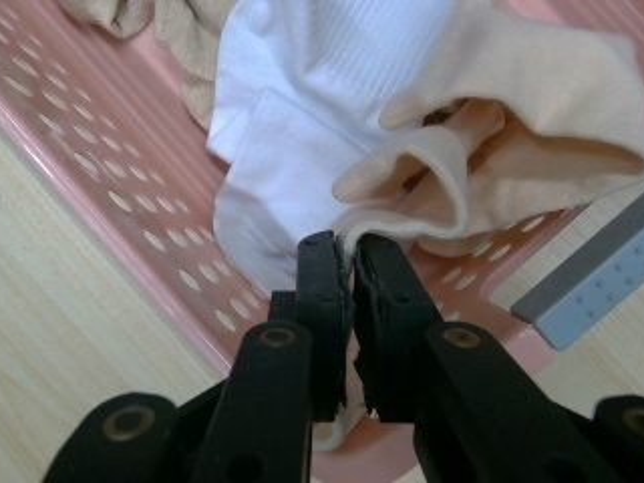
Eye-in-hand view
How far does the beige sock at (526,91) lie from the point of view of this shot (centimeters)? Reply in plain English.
The camera sees the beige sock at (526,91) at a depth of 9.3 centimeters.

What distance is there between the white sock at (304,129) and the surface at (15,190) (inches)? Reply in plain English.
The distance from the white sock at (304,129) to the surface at (15,190) is 5.4 inches.

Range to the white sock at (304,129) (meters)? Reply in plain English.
In camera coordinates, the white sock at (304,129) has a depth of 0.171 meters.

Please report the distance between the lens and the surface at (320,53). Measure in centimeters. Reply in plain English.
The depth of the surface at (320,53) is 16.1 centimeters.

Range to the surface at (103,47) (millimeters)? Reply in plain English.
From where the picture was taken, the surface at (103,47) is about 189 millimeters away.

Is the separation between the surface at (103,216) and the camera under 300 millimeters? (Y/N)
Y

